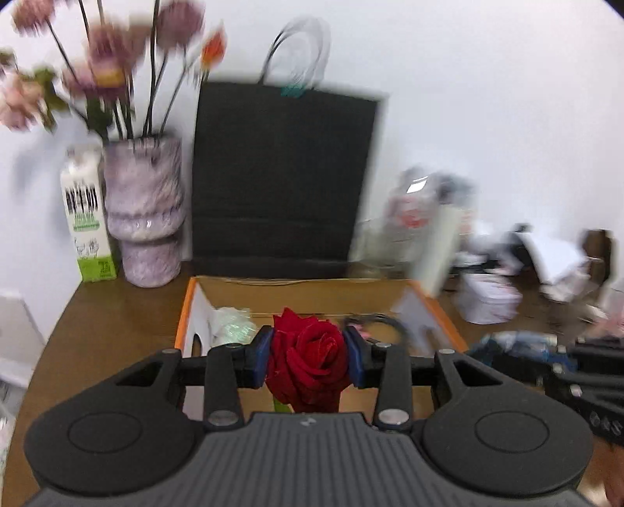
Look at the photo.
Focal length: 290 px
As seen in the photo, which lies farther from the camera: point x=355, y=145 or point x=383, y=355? Point x=355, y=145.
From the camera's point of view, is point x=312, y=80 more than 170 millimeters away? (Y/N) Y.
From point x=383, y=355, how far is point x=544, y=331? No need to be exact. ~605 millimeters.
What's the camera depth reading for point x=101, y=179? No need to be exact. ~336 millimeters.
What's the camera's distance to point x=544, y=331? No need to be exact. ~458 millimeters.
